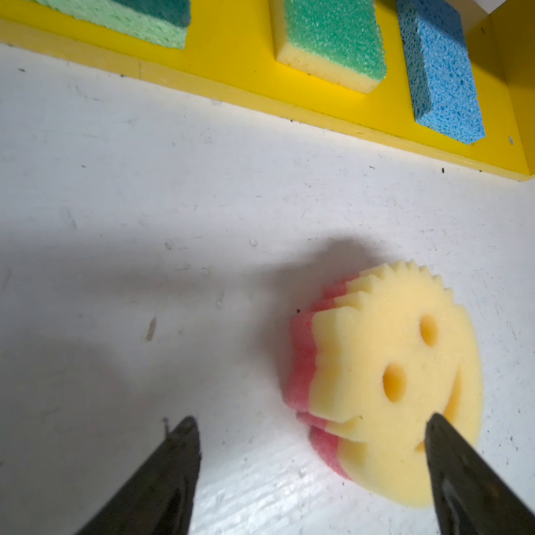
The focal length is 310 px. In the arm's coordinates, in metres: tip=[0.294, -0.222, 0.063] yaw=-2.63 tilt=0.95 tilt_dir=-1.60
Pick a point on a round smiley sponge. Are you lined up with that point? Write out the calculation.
Round smiley sponge: pixel (385, 342)
Where the gripper would land if lowered straight down: (241, 405)
Gap right in the picture ≈ 0.053 m
Gap up in the picture ≈ 0.024 m
Picture right, in the arm's axes = (cos(yaw), sin(yaw)) = (cos(-2.63), sin(-2.63)) = (-0.872, -0.490)
Picture up, in the arm's axes = (-sin(yaw), cos(yaw)) = (0.490, -0.872)
Move = gap right · picture right + gap up · picture up = 0.053 · (-0.872, -0.490) + 0.024 · (0.490, -0.872) = (-0.034, -0.047) m
New position = tip + move = (0.294, -0.222) + (-0.034, -0.047) = (0.260, -0.269) m
Distance to move = √((-0.034)² + (-0.047)²) = 0.058 m
Lined up (within 0.02 m)? 0.058 ≥ 0.02, so no
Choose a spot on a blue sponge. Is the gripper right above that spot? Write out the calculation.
Blue sponge: pixel (438, 63)
Where the gripper would land if lowered straight down: (241, 405)
Gap right in the picture ≈ 0.134 m
Gap up in the picture ≈ 0.223 m
Picture right, in the arm's axes = (cos(yaw), sin(yaw)) = (cos(-2.63), sin(-2.63)) = (-0.872, -0.490)
Picture up, in the arm's axes = (-sin(yaw), cos(yaw)) = (0.490, -0.872)
Move = gap right · picture right + gap up · picture up = 0.134 · (-0.872, -0.490) + 0.223 · (0.490, -0.872) = (-0.008, -0.260) m
New position = tip + move = (0.294, -0.222) + (-0.008, -0.260) = (0.286, -0.482) m
Distance to move = √((-0.008)² + (-0.260)²) = 0.260 m
Lined up (within 0.02 m)? 0.260 ≥ 0.02, so no
